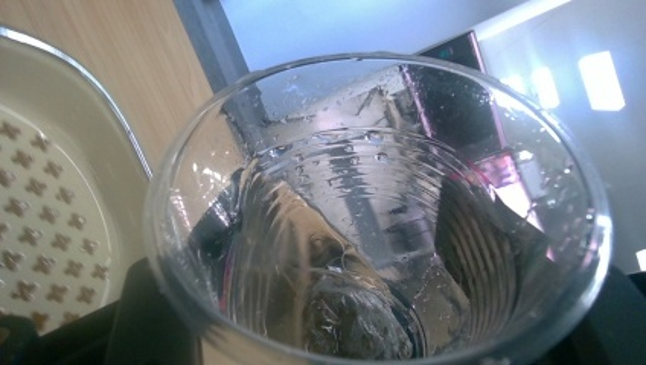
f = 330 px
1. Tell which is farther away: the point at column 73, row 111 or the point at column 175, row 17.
The point at column 175, row 17 is farther.
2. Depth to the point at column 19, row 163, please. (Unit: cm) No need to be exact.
Close to 15 cm.
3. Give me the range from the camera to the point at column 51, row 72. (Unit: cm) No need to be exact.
15 cm, roughly.
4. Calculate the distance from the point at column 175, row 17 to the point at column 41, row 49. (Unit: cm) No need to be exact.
Just about 33 cm.
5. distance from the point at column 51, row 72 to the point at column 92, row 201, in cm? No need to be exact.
About 6 cm, straight-line.
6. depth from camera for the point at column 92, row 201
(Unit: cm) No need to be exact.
It's 17 cm away.
